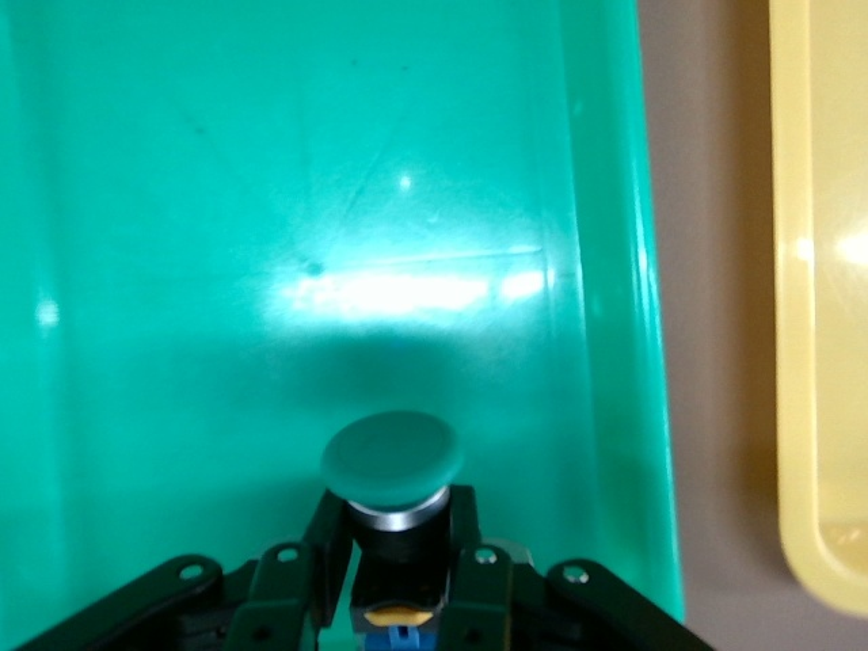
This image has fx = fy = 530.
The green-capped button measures 0.037m across.
